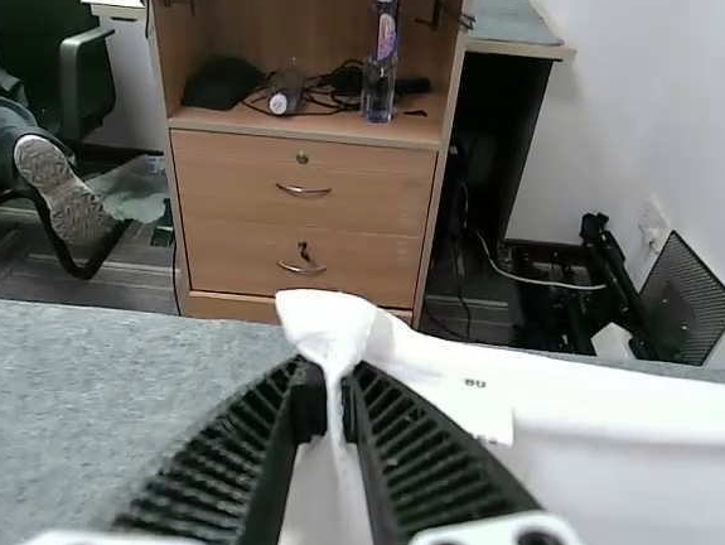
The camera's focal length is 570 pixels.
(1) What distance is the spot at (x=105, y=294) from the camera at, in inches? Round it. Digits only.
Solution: 58
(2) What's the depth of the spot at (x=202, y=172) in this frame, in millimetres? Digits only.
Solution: 1090
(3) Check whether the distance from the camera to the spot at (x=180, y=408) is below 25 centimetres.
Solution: No.
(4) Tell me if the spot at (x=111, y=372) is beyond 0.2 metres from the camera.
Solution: Yes.
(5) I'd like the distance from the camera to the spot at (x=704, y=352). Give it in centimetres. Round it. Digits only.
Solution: 109
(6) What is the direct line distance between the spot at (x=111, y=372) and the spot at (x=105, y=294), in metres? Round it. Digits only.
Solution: 1.18
